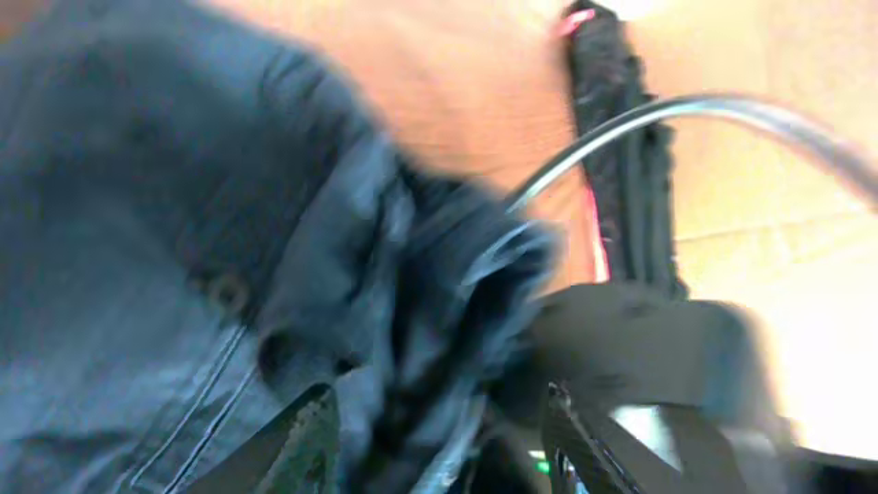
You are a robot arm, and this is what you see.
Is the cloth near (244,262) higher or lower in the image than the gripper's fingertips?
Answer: The cloth near (244,262) is higher in the image.
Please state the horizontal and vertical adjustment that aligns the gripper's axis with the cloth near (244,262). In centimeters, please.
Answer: Move the gripper 11 cm to the left and 4 cm down.
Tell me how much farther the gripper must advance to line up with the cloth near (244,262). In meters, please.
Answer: 0.14 m along the approach axis.
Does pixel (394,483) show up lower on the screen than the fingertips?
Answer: Yes.
